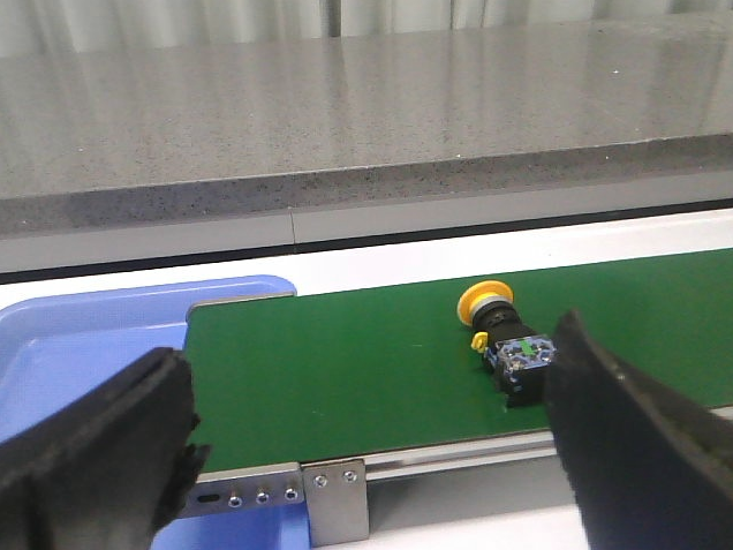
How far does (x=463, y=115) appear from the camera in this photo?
674mm

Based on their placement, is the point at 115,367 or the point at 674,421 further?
the point at 115,367

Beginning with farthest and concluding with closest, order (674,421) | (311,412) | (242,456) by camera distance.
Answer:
1. (311,412)
2. (242,456)
3. (674,421)

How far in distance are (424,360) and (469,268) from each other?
22.3cm

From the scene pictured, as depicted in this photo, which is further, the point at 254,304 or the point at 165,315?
the point at 165,315

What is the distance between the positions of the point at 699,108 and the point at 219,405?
0.60 metres

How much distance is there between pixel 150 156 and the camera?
1.973ft

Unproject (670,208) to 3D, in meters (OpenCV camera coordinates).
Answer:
(0.344, -0.076, 0.641)

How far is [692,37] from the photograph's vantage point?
90.0 cm

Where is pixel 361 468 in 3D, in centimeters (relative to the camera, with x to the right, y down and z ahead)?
(-0.3, 10.3, 30.7)

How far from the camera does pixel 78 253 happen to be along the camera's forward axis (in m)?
0.57

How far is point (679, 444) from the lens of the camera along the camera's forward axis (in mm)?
75

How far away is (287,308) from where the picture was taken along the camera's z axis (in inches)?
16.25

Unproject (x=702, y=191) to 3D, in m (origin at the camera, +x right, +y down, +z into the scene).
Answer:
(0.377, -0.093, 0.636)

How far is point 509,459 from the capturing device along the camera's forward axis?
0.32 metres

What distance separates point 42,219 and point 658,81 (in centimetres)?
73.5

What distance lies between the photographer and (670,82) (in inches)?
28.26

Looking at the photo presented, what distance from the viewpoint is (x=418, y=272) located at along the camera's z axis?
0.56 meters

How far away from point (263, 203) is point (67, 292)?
0.21 metres

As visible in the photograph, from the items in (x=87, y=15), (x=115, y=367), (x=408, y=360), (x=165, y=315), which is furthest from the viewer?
(x=87, y=15)

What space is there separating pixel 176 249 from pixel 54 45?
71.9 centimetres

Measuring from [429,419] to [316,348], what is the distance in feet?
0.30

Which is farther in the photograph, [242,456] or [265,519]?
[265,519]
